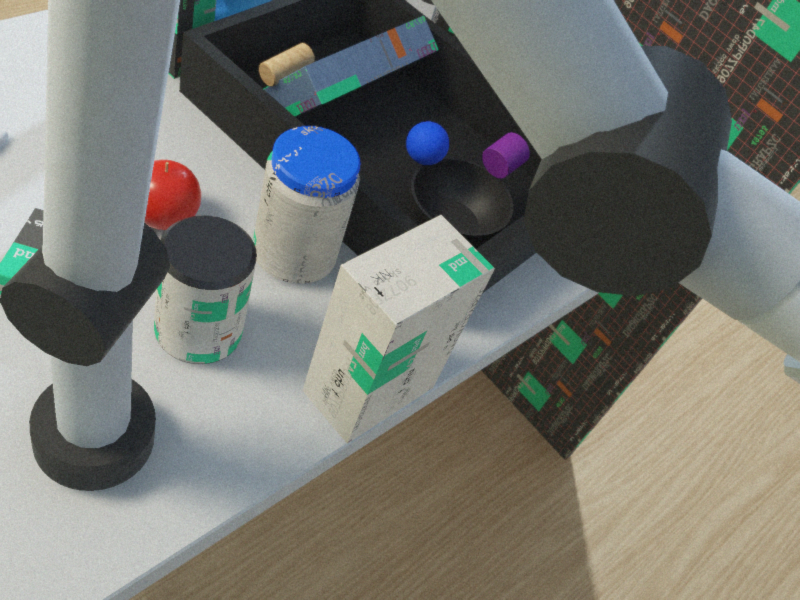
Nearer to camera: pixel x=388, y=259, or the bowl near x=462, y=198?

Pixel x=388, y=259 is closest.

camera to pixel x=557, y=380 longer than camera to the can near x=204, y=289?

yep

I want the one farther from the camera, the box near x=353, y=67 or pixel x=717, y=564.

pixel x=717, y=564

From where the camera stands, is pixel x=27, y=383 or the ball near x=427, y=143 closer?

Pretty sure it's pixel x=27, y=383.

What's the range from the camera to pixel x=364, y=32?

105.8 cm from the camera.

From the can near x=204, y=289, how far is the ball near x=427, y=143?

30.4 cm or so.

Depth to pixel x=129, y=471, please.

Somewhere near 65.0 cm.

